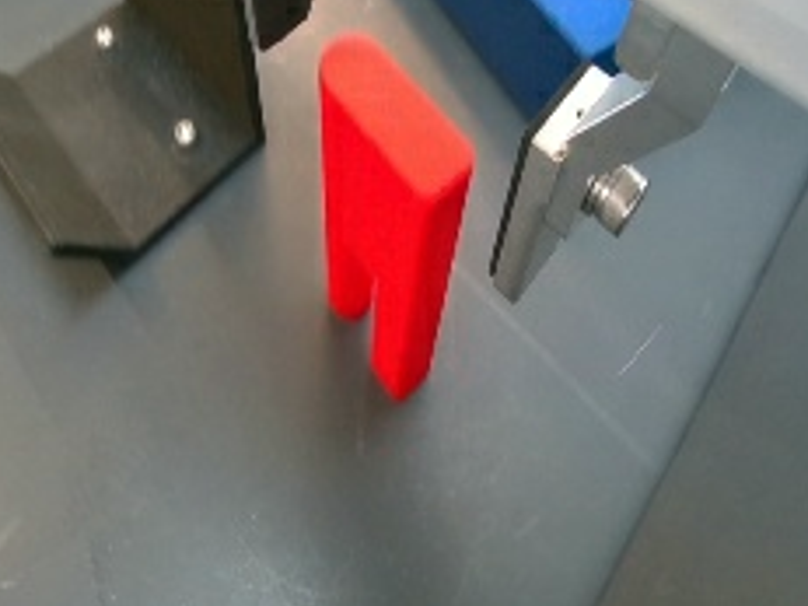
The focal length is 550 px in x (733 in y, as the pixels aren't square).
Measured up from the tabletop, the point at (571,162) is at 13 cm.
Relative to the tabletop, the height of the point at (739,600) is 4 cm.
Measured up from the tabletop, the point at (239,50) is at 5 cm.
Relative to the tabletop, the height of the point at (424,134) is 10 cm.
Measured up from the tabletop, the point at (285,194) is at 0 cm.
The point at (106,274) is 0 cm above the tabletop.
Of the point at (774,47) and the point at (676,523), the point at (774,47) is higher.
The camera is 21 cm above the tabletop.
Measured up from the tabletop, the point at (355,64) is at 10 cm.
